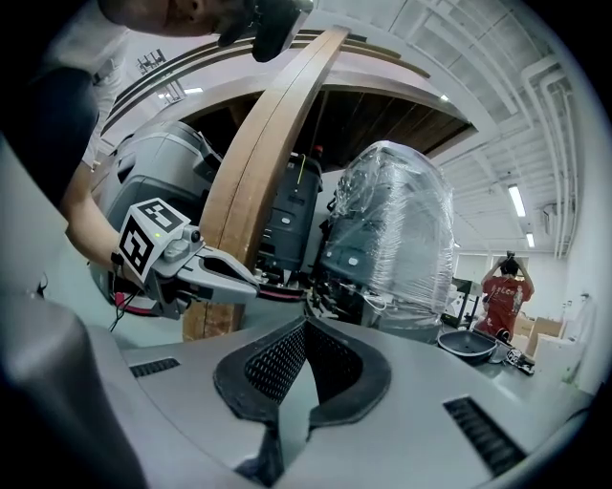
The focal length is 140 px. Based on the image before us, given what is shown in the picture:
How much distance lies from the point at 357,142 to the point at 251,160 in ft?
4.973

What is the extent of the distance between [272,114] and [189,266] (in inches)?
19.22

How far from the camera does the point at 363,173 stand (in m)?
0.689

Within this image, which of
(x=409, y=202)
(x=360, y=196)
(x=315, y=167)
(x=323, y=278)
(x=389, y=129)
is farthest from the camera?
(x=389, y=129)

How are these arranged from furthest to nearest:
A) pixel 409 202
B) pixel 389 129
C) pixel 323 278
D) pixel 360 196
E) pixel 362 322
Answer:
1. pixel 389 129
2. pixel 323 278
3. pixel 360 196
4. pixel 362 322
5. pixel 409 202

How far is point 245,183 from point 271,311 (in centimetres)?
67.2

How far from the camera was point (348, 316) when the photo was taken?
0.683m

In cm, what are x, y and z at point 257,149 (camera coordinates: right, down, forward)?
(-14.0, -27.2, 34.9)

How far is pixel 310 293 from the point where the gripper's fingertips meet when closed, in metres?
0.903

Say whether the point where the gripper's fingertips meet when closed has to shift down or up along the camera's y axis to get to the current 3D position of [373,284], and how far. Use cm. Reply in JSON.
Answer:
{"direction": "down", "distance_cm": 9.6}

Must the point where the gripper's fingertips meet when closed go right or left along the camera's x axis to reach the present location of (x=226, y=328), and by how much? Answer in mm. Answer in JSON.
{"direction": "left", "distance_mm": 220}

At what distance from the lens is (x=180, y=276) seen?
132mm

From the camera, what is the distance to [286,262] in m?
0.961

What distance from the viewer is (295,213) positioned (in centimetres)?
96.3

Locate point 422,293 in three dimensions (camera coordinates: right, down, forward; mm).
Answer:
(509, 210, 527)

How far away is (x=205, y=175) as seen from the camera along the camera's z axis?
452mm

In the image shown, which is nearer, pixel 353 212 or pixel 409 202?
pixel 409 202

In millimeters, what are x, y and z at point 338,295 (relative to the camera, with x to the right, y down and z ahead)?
(157, 255, 717)

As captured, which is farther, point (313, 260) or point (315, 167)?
point (313, 260)

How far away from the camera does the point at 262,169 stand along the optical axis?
0.352 meters

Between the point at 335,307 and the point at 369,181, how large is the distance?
65.3cm

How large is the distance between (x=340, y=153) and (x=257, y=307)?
1.770 metres

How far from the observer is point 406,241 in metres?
0.528

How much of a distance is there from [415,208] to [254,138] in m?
0.667

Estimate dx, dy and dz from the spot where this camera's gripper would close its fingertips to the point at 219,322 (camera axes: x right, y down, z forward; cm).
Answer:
(-23.6, 15.7, 22.9)

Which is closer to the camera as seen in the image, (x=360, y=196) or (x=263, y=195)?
(x=263, y=195)

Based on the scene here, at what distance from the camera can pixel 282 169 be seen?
461mm
